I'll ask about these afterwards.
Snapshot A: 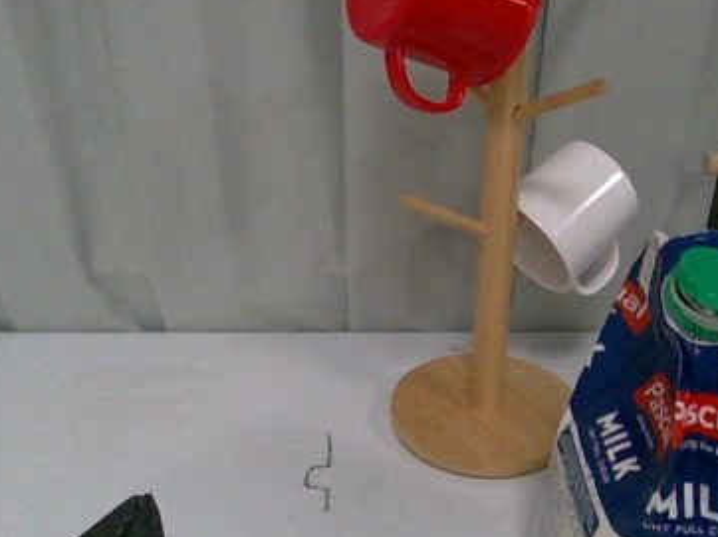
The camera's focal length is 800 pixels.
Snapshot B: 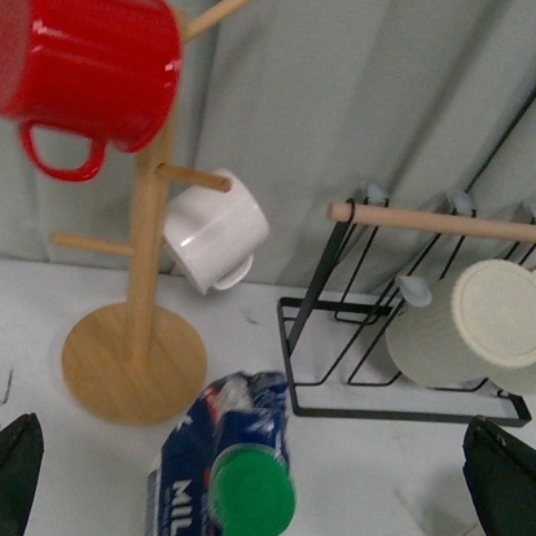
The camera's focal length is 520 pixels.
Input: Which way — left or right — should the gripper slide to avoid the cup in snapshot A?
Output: Left.
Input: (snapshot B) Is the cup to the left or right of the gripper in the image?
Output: Left.
